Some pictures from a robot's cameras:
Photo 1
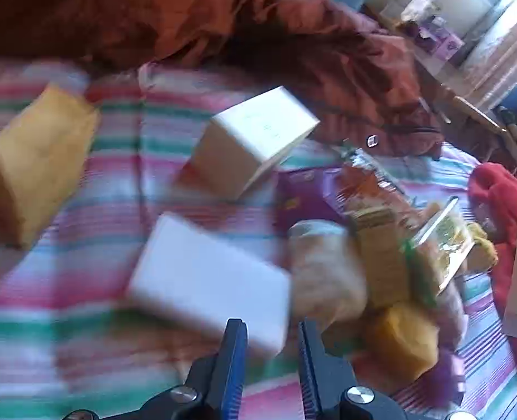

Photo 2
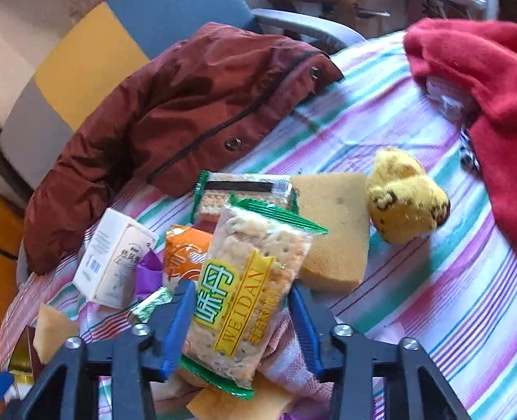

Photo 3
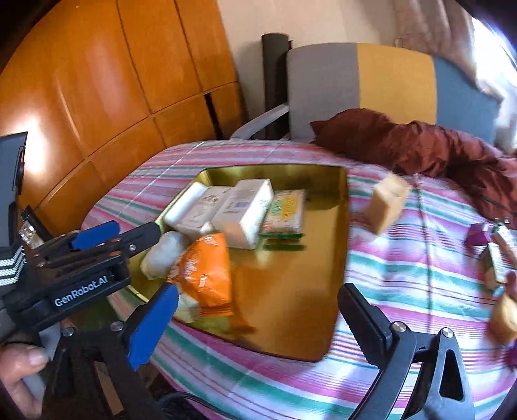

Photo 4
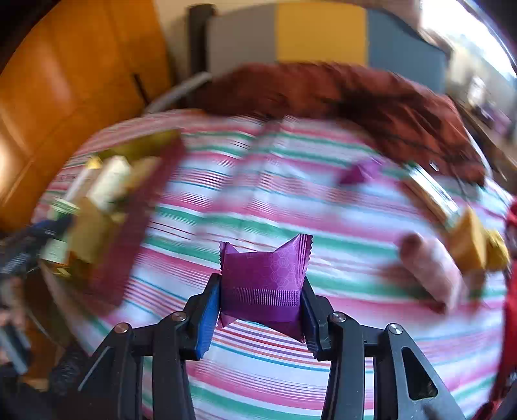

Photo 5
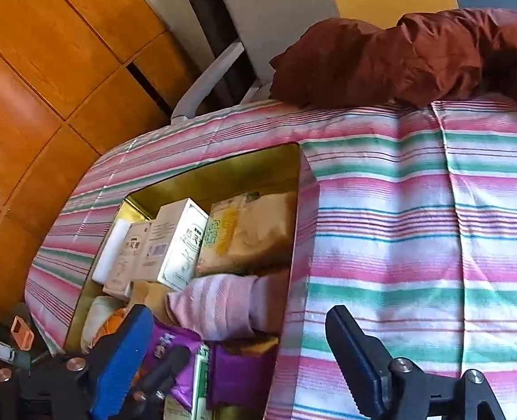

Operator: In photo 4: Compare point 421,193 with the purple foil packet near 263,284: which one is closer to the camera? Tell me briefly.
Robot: Looks like the purple foil packet near 263,284.
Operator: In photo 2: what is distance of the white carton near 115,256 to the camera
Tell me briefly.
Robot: Approximately 198 mm.
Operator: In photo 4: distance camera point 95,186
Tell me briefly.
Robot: It's roughly 233 mm from the lens.
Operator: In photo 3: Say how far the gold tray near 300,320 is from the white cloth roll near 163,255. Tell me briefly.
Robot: Looks like 190 mm.
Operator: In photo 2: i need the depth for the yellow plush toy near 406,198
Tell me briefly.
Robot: Somewhere near 117 mm.
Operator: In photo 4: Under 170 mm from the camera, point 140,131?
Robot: no
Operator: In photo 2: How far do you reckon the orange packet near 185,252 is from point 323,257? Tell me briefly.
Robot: roughly 91 mm
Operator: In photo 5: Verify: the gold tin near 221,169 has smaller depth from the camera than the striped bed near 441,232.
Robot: no
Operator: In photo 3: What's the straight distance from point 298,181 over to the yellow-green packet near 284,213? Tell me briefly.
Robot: approx 89 mm
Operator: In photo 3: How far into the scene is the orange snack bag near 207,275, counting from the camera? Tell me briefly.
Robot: About 190 mm.
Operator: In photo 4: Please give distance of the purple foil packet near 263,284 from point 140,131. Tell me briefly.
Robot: Roughly 554 mm in a straight line.
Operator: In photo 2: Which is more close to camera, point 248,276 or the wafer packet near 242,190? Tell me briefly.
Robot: Should be point 248,276.
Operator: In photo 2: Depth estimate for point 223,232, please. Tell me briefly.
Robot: 114 mm, roughly.
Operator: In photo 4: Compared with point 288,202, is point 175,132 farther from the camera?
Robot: yes
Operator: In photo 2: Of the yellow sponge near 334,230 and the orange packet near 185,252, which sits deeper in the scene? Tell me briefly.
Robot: The orange packet.
